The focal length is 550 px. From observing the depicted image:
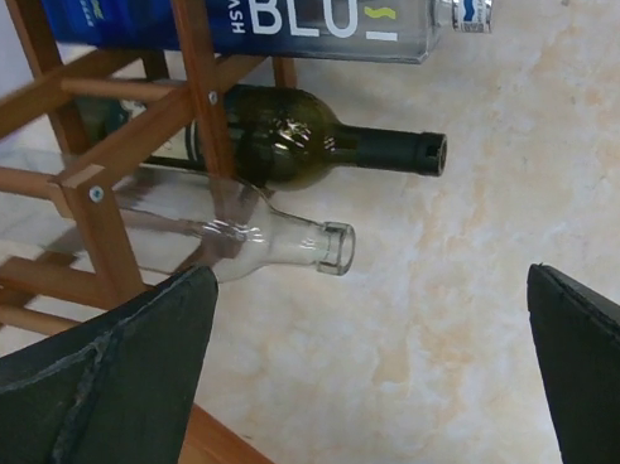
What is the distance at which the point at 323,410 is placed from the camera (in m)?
0.440

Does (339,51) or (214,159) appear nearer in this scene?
(339,51)

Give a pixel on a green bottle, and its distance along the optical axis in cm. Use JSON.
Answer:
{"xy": [330, 143], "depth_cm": 37.3}

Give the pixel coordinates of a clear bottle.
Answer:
(259, 241)

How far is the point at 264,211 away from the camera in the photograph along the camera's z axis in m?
0.325

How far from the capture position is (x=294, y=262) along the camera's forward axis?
313mm

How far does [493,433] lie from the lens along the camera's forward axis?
1.284 feet

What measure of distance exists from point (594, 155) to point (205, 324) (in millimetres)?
357

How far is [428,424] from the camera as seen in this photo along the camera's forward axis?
1.341 feet

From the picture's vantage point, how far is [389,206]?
44.7 centimetres

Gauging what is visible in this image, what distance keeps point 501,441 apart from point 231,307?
0.798ft

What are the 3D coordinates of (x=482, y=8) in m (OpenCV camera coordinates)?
(0.095, -0.123, 0.285)

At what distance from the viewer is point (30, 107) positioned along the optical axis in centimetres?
35.8

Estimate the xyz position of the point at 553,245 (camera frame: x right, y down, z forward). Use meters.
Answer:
(0.184, 0.010, 0.395)

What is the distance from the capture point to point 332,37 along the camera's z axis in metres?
0.317

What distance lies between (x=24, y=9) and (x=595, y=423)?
38.3 centimetres

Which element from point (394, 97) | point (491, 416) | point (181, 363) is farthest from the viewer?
point (394, 97)

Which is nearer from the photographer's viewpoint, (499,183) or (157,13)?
(157,13)

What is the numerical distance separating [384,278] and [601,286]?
0.536 feet
